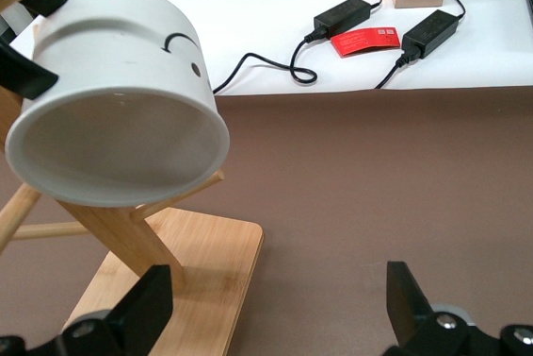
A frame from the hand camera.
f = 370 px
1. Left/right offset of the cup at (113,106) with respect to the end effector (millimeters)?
Left 90 mm
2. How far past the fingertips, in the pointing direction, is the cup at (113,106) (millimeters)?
33 mm
